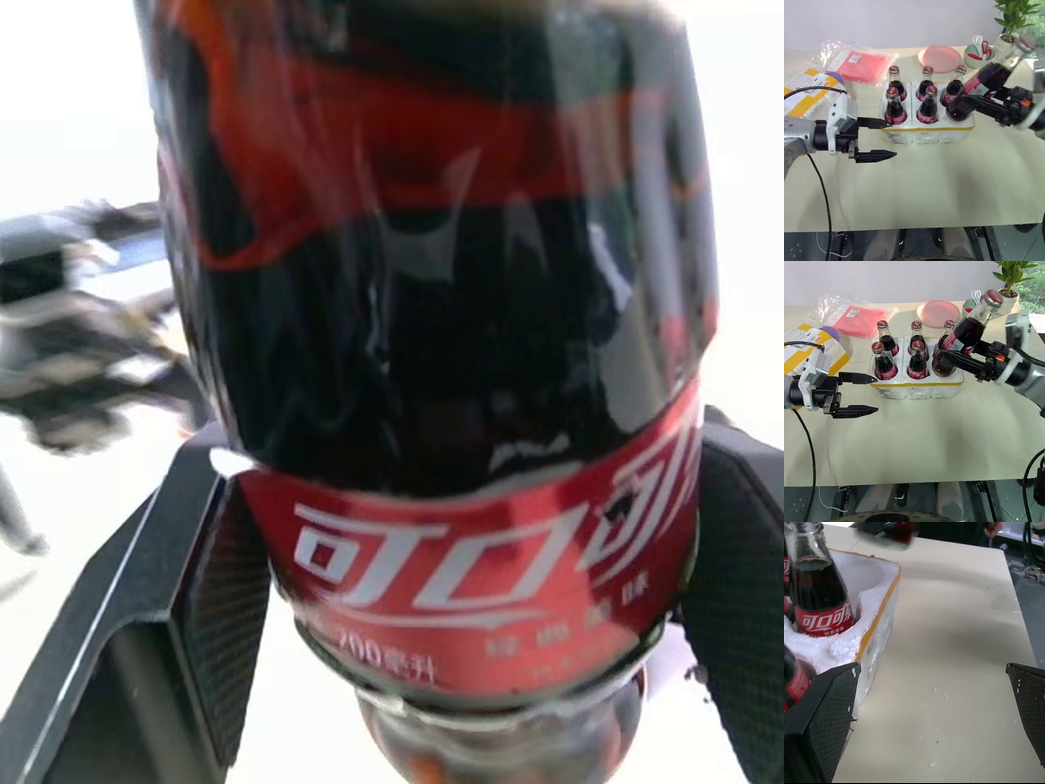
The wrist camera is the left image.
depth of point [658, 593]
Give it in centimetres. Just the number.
6.9
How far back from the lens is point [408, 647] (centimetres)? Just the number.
6.4
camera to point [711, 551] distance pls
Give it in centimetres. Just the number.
7.2
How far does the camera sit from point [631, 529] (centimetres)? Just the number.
6.3
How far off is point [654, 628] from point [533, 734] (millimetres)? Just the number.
18
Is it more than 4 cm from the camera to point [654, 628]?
yes
